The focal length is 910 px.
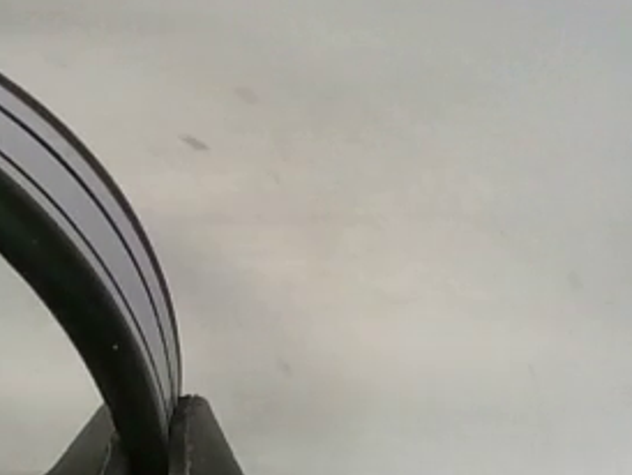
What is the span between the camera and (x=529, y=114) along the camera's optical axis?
291mm

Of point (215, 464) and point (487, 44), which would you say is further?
point (487, 44)

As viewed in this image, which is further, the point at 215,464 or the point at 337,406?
the point at 337,406

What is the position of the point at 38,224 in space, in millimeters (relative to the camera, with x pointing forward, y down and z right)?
(103, -2, -32)

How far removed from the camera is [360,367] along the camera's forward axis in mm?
280

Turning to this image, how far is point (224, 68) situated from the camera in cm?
29.0

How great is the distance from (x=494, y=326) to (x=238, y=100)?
0.346 feet

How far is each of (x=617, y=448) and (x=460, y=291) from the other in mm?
66

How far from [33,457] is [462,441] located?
0.134 metres

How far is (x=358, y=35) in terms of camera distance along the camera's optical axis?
29.3 cm

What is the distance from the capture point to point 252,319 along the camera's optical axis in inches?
11.05

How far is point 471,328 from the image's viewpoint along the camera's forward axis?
28.2 centimetres

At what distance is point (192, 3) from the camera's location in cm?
29.2

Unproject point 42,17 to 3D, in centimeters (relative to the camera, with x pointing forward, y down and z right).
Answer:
(29.1, -7.1, -8.9)

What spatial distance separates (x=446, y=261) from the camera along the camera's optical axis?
0.285m

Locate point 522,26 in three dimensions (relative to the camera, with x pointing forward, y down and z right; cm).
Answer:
(29.4, -6.4, 6.2)

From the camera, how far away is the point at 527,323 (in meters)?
0.283

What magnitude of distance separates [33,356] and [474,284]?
139 mm

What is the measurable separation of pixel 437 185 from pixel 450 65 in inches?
1.48
